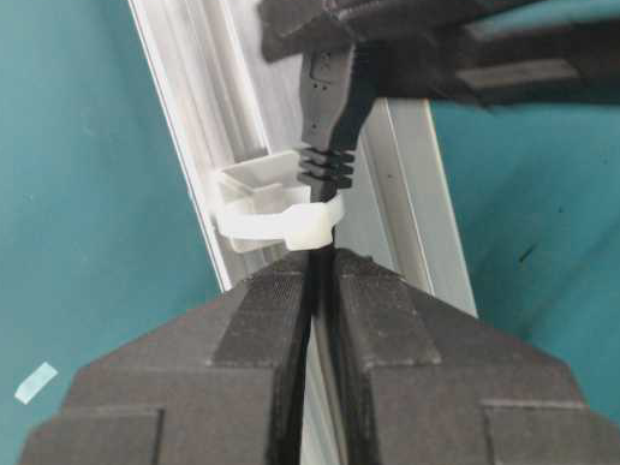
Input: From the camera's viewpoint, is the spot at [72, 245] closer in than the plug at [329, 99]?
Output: no
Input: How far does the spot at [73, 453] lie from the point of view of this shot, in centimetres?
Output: 7.9 cm
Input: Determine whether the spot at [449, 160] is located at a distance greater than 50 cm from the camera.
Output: no
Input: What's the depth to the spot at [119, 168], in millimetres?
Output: 198 mm
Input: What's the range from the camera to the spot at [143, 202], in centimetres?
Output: 20.1 cm
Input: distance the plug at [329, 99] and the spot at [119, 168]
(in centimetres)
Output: 8.3 cm
